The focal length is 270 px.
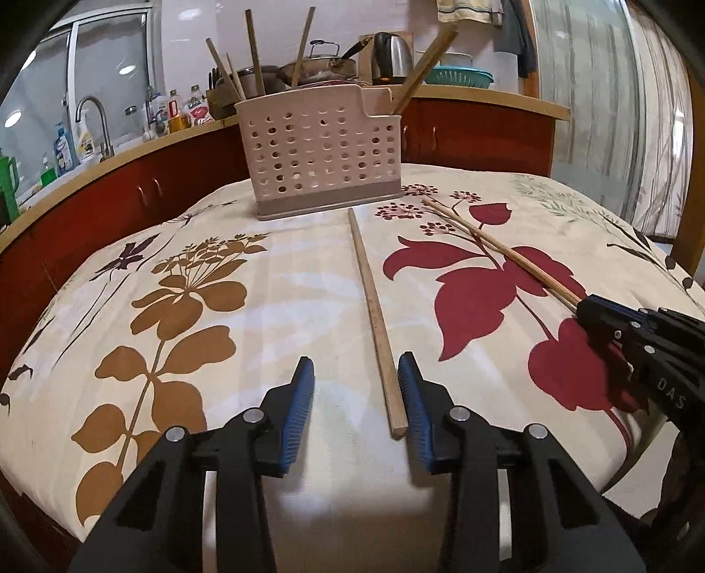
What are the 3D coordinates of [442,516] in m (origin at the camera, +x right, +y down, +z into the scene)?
(0.033, 0.082, 0.072)

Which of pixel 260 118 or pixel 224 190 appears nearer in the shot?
pixel 260 118

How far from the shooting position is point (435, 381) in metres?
0.121

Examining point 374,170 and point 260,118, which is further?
point 374,170

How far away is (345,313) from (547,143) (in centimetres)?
73.4

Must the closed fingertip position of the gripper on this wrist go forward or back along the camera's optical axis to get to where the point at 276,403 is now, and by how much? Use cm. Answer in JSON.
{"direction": "back", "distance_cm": 5.0}

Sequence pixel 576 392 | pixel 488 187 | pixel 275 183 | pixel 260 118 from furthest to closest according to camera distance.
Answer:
pixel 488 187 > pixel 275 183 > pixel 260 118 > pixel 576 392

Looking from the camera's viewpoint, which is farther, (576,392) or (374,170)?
(374,170)

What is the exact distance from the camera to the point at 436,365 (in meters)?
0.129

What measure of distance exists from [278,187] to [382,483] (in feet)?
0.965

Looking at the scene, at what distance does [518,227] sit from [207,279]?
12.28 inches

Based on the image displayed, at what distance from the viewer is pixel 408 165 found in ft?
1.762

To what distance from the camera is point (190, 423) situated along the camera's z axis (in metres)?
0.108

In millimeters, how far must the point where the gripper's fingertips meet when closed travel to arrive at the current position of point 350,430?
33

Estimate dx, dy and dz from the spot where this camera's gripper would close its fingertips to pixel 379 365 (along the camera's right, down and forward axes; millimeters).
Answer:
(13, 0, 2)

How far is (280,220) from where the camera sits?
0.299 metres

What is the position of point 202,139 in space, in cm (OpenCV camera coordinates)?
(-54.4, -56.1, 73.5)

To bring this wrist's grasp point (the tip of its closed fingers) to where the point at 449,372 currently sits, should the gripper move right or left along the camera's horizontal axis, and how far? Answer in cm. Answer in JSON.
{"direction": "right", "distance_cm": 4.7}

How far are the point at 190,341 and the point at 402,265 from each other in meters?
0.160

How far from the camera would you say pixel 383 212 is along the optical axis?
0.288 metres

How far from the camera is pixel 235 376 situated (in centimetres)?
13.2

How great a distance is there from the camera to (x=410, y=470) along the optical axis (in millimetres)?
89

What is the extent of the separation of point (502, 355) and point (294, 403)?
0.109 m

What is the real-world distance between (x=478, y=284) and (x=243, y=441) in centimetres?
17.0

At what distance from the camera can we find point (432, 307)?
0.525ft

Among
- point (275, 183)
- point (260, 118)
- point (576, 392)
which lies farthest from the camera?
point (275, 183)

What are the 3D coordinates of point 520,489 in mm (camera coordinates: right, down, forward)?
(43, 50, 46)
